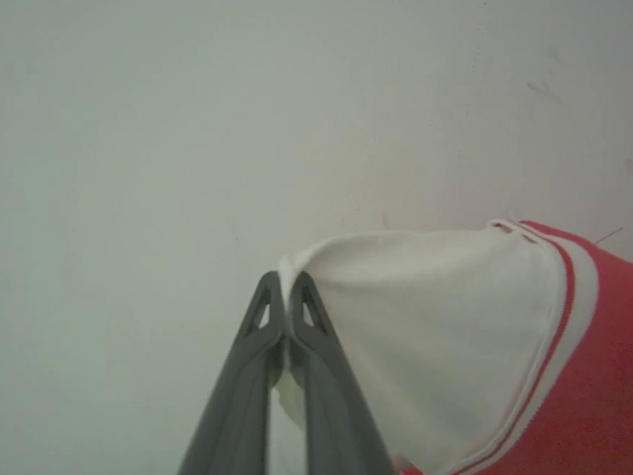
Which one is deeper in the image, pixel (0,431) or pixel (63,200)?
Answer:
Pixel (0,431).
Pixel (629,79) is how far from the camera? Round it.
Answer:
24 centimetres.
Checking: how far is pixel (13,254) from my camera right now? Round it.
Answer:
26 centimetres.
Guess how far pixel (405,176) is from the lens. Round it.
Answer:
26 centimetres.
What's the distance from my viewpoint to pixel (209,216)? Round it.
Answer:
26 centimetres.
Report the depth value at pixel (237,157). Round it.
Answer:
24 centimetres.
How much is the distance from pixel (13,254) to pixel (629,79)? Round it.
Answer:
47 centimetres.
